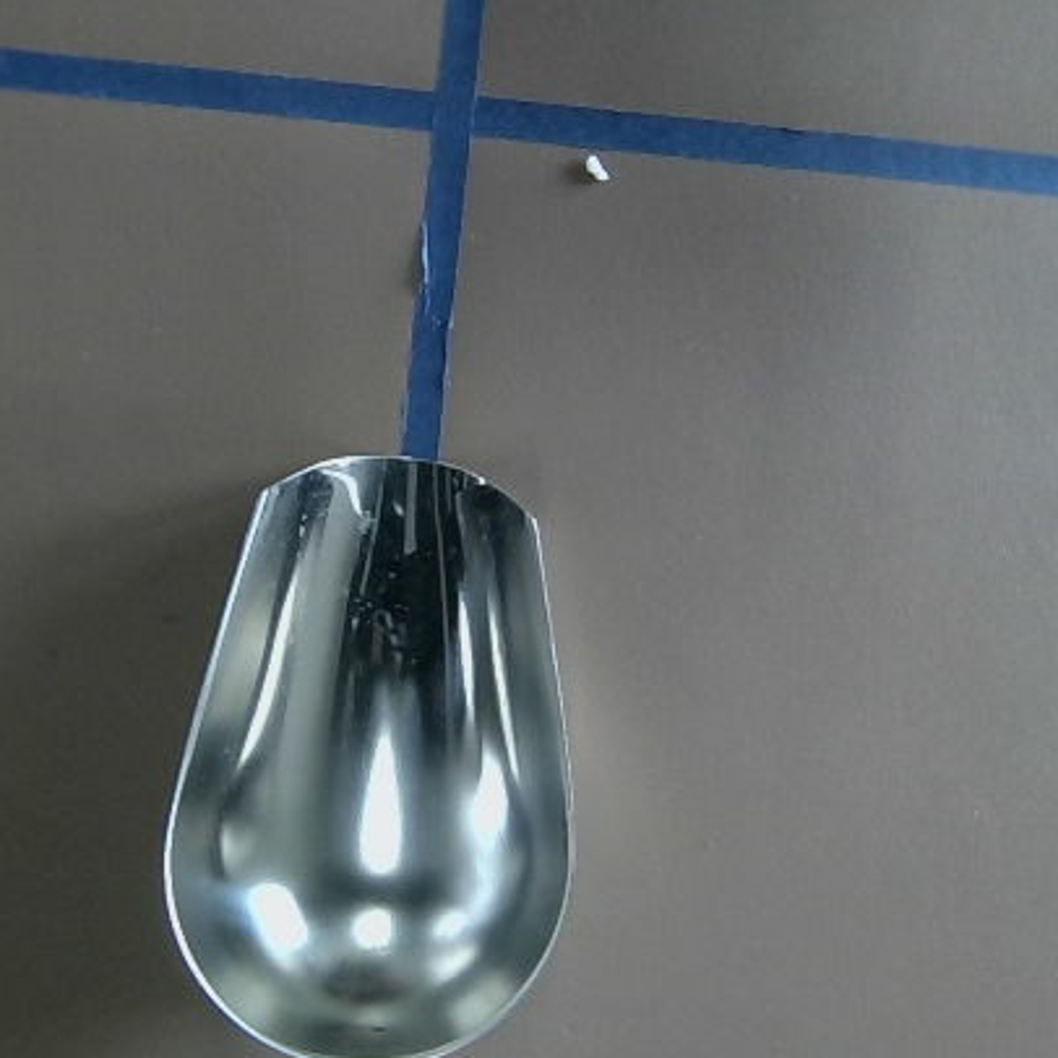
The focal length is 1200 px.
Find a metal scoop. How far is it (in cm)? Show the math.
Pixel: (373, 835)
Edge pixels: (168, 841), (571, 841)
Apparent span = 571 − 168 = 403 px
Actual span ≈ 9.9 cm
Depth = focal length × actual span ÷ apparent span = 1200 × 9.9 ÷ 403 = 29.5 cm
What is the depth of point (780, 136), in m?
0.315
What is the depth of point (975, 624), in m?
0.327
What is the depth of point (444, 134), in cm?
31.4
